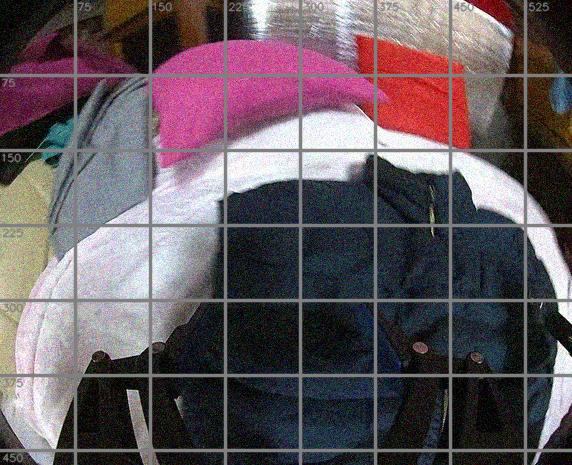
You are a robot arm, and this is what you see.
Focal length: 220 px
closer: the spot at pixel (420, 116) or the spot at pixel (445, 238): The spot at pixel (445, 238)
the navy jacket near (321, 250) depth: 0.191 m
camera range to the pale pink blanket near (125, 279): 0.213 m
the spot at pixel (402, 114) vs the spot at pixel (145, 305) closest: The spot at pixel (145, 305)
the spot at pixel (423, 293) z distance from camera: 0.167 m
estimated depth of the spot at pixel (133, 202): 0.302 m
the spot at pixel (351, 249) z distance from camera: 0.190 m
